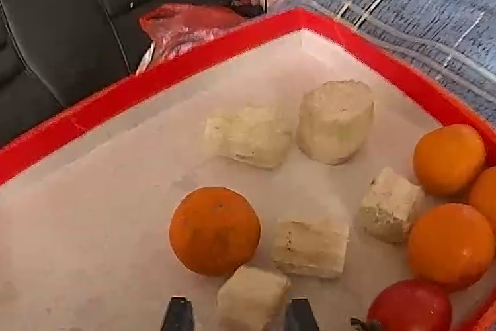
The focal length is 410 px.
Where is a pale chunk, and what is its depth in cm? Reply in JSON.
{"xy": [252, 301], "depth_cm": 14.0}
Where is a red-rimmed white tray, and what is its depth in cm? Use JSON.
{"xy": [65, 121], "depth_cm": 21.3}
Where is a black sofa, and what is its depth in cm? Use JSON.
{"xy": [26, 15], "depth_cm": 70.0}
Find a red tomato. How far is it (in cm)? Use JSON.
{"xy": [413, 321], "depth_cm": 12.2}
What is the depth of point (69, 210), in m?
0.204
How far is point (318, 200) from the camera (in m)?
0.184
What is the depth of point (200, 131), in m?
0.222
